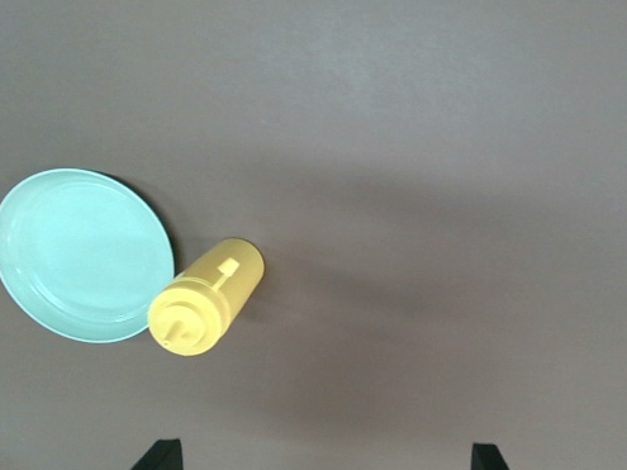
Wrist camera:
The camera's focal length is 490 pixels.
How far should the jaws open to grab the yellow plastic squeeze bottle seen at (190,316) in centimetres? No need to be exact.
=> 6 cm
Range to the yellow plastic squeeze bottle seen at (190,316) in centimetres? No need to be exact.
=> 39 cm
